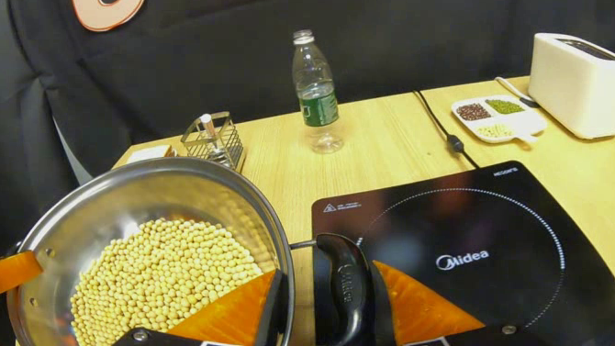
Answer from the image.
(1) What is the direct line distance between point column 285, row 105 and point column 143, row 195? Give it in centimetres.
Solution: 49.1 centimetres
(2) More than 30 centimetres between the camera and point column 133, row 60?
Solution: Yes
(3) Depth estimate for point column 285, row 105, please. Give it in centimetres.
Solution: 69.8 centimetres
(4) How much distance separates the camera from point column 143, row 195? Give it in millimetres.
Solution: 274 millimetres
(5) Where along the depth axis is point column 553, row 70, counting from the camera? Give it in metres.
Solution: 0.343 metres
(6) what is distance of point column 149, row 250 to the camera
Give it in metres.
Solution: 0.263 metres
